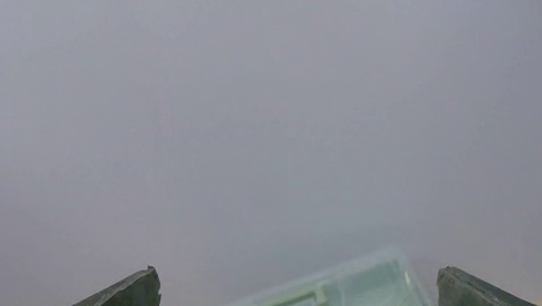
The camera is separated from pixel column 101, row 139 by 84.5 cm.
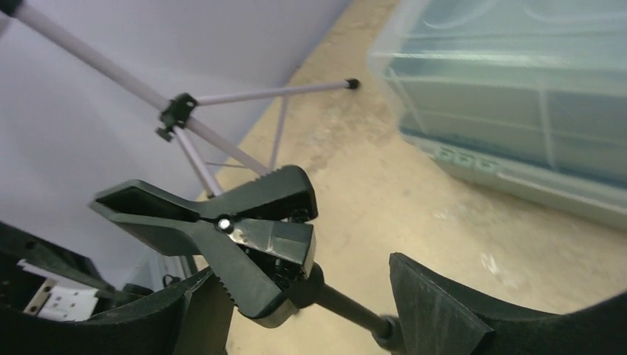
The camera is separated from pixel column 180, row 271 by 69.6 cm.
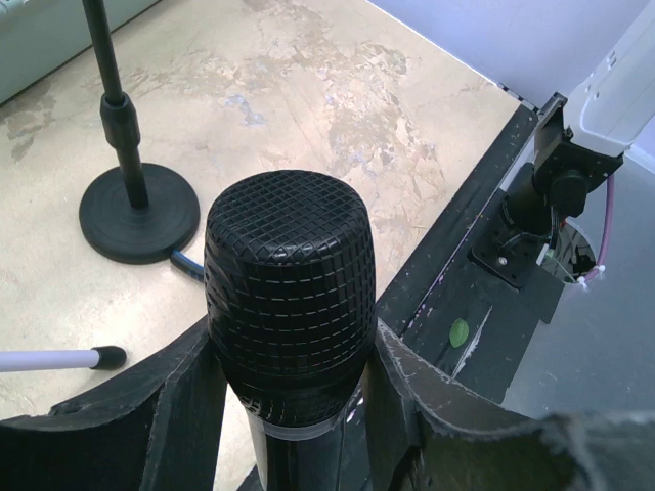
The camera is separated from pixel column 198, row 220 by 43.4 cm.
